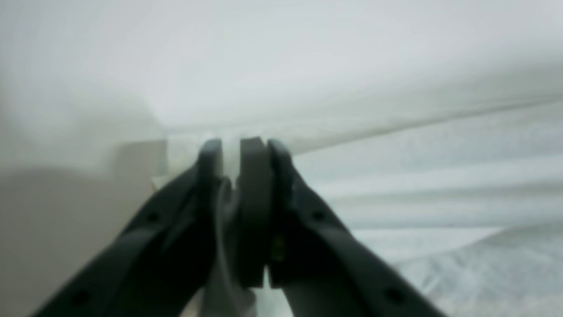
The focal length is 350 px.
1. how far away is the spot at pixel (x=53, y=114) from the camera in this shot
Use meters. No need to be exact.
I'd estimate 0.19 m.
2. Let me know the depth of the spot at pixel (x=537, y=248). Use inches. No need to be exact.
7 in.
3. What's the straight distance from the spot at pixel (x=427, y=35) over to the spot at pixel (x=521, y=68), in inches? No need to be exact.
They're about 2 in apart.
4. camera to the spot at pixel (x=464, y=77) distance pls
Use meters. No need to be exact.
Its depth is about 0.20 m.
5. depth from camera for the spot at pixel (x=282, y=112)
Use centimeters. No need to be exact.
19 cm from the camera.
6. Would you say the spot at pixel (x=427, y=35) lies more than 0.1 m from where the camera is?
Yes
